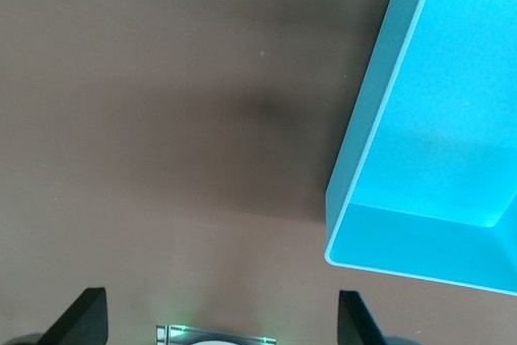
Operator: What is the lateral distance, with direction, from the gripper tips to the turquoise bin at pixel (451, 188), in metres? Number only. Count left as positive.
Robot: -0.250
Operator: How far does the arm still need to advance before the fingertips are even with the turquoise bin, in metres? Number only.
Robot: 0.298
